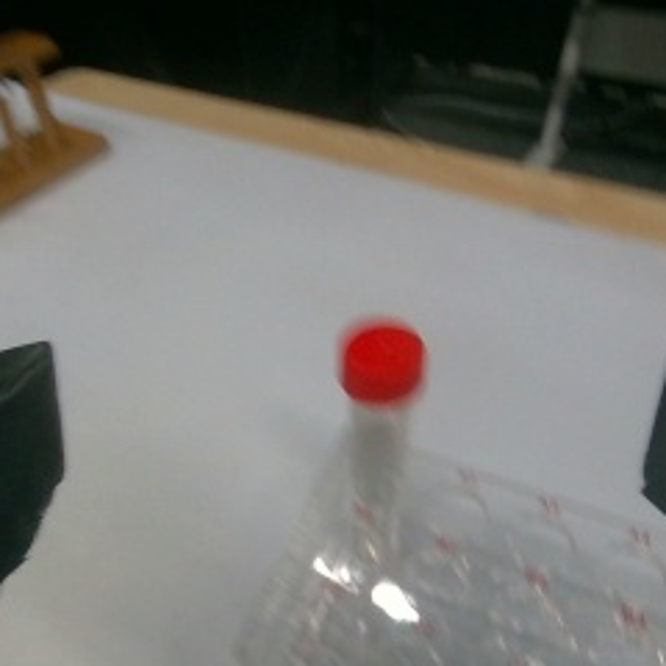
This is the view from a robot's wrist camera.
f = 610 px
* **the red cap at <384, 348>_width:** 19 millimeters.
